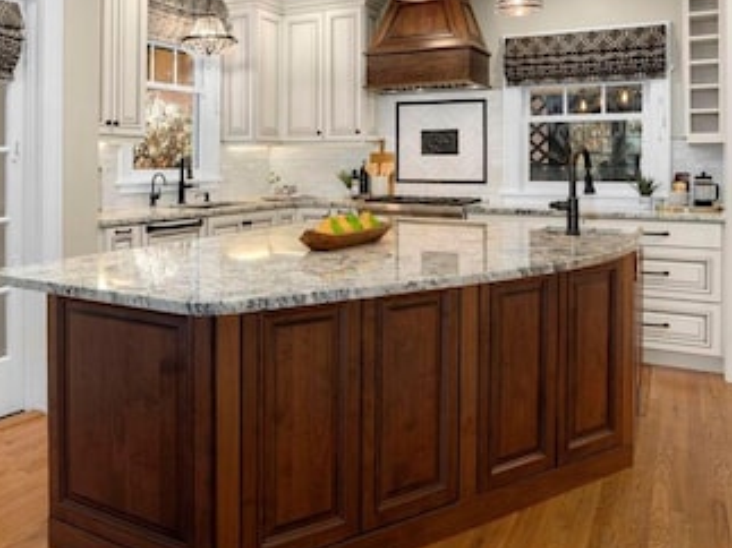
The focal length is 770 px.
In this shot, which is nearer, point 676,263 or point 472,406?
point 472,406

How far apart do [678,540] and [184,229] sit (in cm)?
305

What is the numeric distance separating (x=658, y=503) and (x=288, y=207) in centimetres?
347

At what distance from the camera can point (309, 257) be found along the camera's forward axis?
9.00 ft

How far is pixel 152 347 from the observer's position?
7.04 feet

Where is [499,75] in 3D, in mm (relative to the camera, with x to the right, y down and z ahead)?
(961, -1462, 5681)

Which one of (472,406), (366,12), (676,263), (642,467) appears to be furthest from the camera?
(366,12)

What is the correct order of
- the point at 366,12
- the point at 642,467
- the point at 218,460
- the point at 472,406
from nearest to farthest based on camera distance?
the point at 218,460
the point at 472,406
the point at 642,467
the point at 366,12

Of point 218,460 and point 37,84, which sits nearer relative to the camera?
point 218,460

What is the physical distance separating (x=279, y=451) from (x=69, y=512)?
0.75 m

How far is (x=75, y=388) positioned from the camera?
232 centimetres

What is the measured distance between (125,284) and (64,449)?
65cm

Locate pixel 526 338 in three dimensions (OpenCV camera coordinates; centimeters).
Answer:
(54, 21, 281)

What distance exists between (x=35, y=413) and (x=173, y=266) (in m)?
1.78

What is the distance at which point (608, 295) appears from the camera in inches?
124

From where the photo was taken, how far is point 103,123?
411 cm

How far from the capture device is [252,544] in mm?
2191

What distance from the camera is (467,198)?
5.80 m

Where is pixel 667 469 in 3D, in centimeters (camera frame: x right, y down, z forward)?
(117, 76, 335)

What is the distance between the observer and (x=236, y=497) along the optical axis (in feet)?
7.03

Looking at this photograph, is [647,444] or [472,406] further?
[647,444]

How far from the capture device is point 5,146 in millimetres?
3487

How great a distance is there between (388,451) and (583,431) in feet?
3.25
